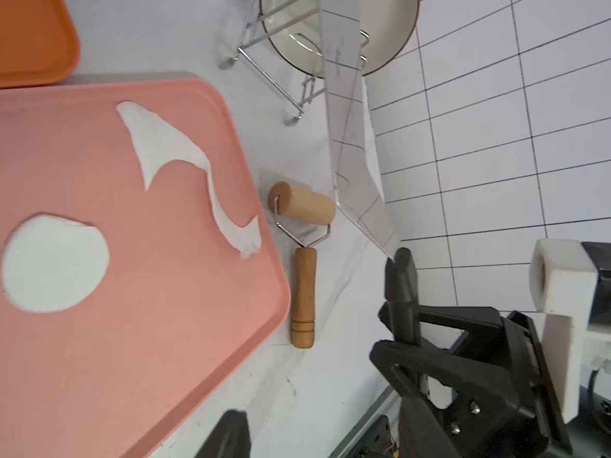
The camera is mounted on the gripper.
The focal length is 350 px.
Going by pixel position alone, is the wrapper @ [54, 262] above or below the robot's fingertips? above
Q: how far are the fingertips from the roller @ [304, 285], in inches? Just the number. 14.6
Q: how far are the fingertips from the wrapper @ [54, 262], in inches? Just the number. 9.6
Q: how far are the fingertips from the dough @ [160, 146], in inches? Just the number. 11.9
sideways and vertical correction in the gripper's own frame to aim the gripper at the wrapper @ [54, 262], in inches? left: 7.1; down: 2.2
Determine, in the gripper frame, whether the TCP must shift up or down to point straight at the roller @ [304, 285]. down
